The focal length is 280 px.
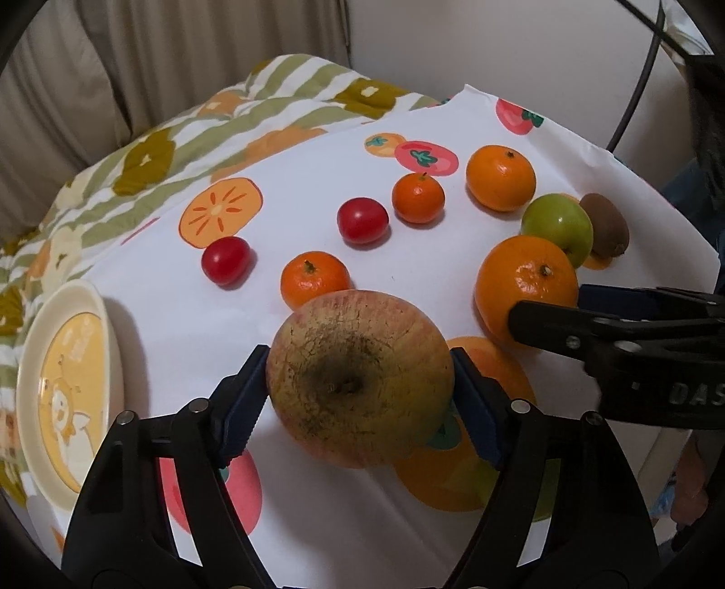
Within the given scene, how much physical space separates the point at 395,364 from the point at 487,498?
10.1 cm

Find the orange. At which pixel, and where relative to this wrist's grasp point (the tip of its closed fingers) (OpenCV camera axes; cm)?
(526, 288), offset (7.7, -3.0, -1.7)

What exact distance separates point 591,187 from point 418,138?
0.190m

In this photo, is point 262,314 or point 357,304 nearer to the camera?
point 357,304

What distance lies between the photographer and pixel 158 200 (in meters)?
0.514

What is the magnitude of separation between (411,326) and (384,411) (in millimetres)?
29

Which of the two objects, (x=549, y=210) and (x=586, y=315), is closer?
(x=586, y=315)

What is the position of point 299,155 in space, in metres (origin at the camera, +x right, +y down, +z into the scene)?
(-0.060, -0.119, 0.251)

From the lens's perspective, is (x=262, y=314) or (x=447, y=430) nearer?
(x=447, y=430)

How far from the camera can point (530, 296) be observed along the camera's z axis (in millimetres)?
111

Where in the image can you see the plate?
(64, 394)

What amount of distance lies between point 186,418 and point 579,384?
19.8cm

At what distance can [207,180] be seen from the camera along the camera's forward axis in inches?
20.49

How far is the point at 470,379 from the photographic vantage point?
86mm

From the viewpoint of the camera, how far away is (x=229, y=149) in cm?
56.7

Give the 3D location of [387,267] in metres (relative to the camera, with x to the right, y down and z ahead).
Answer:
(0.017, -0.006, 0.176)

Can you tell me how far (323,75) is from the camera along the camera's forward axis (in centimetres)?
73.6

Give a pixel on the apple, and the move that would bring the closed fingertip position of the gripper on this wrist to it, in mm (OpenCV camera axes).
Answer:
(360, 378), offset (0, -4, -49)

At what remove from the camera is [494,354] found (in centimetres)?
14.2

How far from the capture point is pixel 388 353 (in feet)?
0.274
